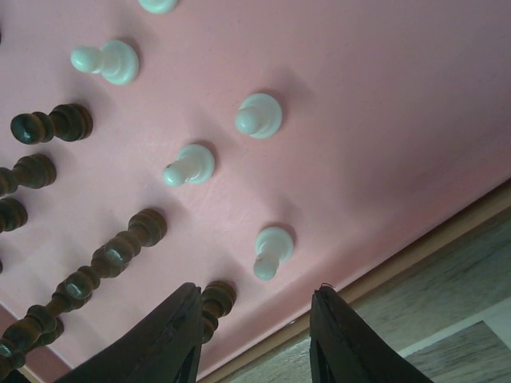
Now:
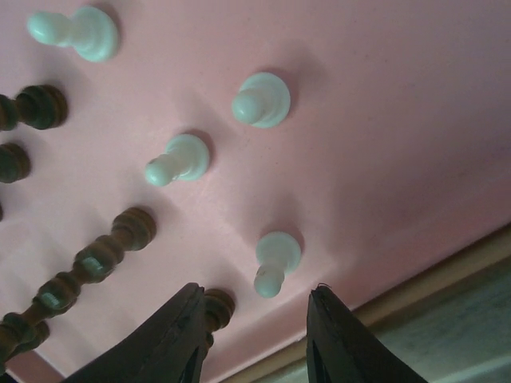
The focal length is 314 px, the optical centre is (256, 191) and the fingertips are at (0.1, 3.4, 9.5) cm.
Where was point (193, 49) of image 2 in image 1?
[201, 74]
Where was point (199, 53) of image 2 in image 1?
[206, 78]
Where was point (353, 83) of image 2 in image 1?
[332, 101]
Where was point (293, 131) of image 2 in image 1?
[285, 140]
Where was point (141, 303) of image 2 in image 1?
[151, 296]
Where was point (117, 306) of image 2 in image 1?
[128, 300]
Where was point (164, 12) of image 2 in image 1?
[177, 45]
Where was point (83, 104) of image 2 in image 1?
[106, 119]
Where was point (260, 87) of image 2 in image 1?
[258, 105]
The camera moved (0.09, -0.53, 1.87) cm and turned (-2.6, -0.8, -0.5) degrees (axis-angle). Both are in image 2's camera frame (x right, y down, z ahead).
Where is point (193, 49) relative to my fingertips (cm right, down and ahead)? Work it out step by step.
Match in image 1: (201, 74)
Lens distortion: small
Without the rotation = (201, 74) rotated by (2.6, 0.8, 0.5) degrees = (206, 57)
Parallax in x = 206 - 193 = 13 px
Pixels from centre = 206 - 256 = -50 px
Depth = (focal length * move right - pixels from centre * move ahead) / parallax = (314 * 0.09 - (-50) * 1.87) / 13 = (28.26 - (-93.5)) / 13 = 121.76 / 13 = 9.4 cm
Right of the camera = (x - centre x) * depth / focal length = (193 - 256) * 9.4 / 314 = -1.9 cm
Down from the camera = (y - centre y) * depth / focal length = (49 - 191) * 9.4 / 314 = -4.3 cm
Offset = (right, down, depth) - fingertips = (-1.9, -4.3, 9.4) - (0.1, 3.4, 9.5) = (-2.0, -7.7, -0.1) cm
Would the fingertips close on that exact spot? no
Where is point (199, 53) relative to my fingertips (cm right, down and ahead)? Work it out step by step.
Match in image 1: (206, 78)
Lens distortion: small
Without the rotation = (206, 78) rotated by (2.6, 0.8, 0.5) degrees = (211, 61)
Parallax in x = 211 - 199 = 12 px
Pixels from centre = 211 - 256 = -45 px
Depth = (focal length * move right - pixels from centre * move ahead) / parallax = (314 * 0.09 - (-45) * 1.87) / 12 = (28.26 - (-84.15)) / 12 = 112.41 / 12 = 9.4 cm
Right of the camera = (x - centre x) * depth / focal length = (199 - 256) * 9.4 / 314 = -1.7 cm
Down from the camera = (y - centre y) * depth / focal length = (53 - 191) * 9.4 / 314 = -4.1 cm
Offset = (right, down, depth) - fingertips = (-1.7, -4.1, 9.4) - (0.1, 3.4, 9.5) = (-1.8, -7.5, -0.1) cm
Would the fingertips close on that exact spot? no
